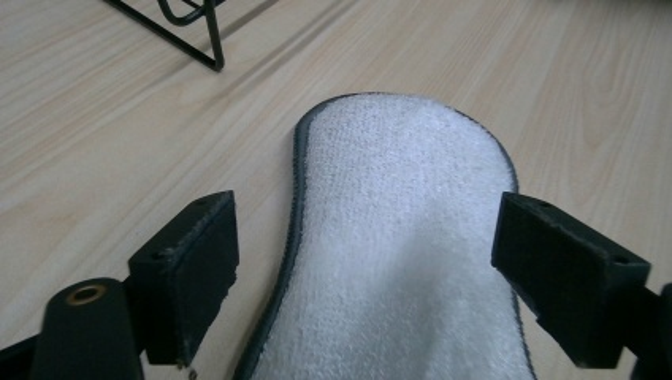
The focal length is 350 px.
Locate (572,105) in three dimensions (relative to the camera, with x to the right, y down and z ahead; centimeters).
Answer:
(14.0, -5.0, 20.2)

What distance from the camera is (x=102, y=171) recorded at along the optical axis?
0.447ft

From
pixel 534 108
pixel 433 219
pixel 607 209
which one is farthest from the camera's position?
pixel 534 108

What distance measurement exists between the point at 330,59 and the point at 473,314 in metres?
0.14

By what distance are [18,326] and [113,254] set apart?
3.2 cm

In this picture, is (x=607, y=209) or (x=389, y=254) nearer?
(x=389, y=254)

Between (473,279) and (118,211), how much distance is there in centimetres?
13.7

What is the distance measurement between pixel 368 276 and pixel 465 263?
0.125 feet

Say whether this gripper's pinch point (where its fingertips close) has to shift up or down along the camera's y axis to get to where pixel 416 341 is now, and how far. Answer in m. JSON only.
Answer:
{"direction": "down", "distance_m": 0.045}

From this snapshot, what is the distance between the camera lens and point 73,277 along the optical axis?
11.7 centimetres

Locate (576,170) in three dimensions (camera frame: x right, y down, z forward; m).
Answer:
(0.125, -0.010, 0.178)

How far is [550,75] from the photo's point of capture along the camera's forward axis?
8.37 inches

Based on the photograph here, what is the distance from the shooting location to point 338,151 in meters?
0.15

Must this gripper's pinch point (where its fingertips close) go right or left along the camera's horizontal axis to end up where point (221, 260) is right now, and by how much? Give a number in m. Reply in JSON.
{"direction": "left", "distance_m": 0.037}

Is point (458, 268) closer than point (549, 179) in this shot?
Yes

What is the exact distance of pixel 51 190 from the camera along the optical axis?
0.13 meters

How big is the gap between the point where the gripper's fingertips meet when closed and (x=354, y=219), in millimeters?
25

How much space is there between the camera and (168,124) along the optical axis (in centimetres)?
15.2

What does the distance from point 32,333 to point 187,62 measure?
127 millimetres

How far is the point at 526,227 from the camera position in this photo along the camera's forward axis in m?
0.08

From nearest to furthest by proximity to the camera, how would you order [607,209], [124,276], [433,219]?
[124,276] < [433,219] < [607,209]

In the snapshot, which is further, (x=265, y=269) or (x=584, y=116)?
(x=584, y=116)

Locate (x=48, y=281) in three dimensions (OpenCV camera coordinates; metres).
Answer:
(-0.097, 0.031, 0.115)

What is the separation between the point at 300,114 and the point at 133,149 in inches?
2.90

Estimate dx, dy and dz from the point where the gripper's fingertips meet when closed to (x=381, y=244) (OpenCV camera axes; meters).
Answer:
(0.008, 0.014, 0.020)

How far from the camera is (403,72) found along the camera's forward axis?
0.629 ft

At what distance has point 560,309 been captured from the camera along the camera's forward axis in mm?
72
